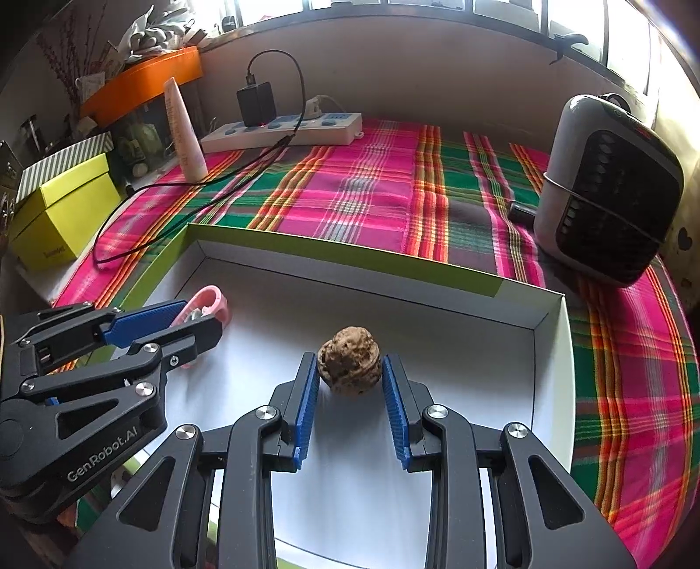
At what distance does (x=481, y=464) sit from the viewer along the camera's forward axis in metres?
0.063

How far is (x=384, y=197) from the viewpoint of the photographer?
0.718ft

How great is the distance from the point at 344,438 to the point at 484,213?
0.641ft

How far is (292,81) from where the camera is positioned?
37.1cm

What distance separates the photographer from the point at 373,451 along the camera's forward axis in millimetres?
106

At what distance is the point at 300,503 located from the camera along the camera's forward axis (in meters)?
0.092

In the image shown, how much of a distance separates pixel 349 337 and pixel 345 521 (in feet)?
0.277

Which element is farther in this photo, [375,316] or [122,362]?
[375,316]

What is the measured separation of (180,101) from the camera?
0.669 feet

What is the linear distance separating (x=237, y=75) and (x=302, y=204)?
0.419 m

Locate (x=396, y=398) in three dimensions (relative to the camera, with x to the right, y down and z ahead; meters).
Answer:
(0.017, 0.036, 0.086)

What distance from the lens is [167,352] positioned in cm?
9.8

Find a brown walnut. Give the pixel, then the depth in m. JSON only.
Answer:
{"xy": [349, 367], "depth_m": 0.105}

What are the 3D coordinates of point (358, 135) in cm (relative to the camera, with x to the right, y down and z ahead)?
(1.4, -20.8, 31.2)

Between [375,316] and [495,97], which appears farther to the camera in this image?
[495,97]

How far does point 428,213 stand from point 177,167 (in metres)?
0.407

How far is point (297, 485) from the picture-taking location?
0.098m

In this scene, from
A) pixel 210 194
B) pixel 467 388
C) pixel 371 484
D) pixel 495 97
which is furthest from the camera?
pixel 495 97
